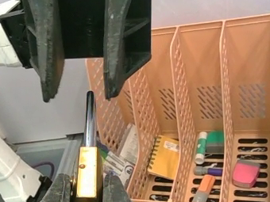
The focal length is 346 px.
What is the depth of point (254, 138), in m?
0.725
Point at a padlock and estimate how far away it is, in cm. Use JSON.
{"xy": [88, 174], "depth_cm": 13.0}
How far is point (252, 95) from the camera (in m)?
0.668
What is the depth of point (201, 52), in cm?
62.8
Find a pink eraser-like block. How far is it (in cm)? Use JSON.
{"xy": [245, 174], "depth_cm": 64.4}
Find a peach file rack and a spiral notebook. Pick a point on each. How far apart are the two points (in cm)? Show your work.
Peach file rack: at (249, 58), depth ≈ 61.2 cm
Spiral notebook: at (163, 155), depth ≈ 72.3 cm
Gap across the image ≈ 22.4 cm
Depth gap = 72.3 - 61.2 = 11.1 cm
Distance = √(gap across the image² + depth gap²) = √(22.4² + 11.1²) = 25.0 cm
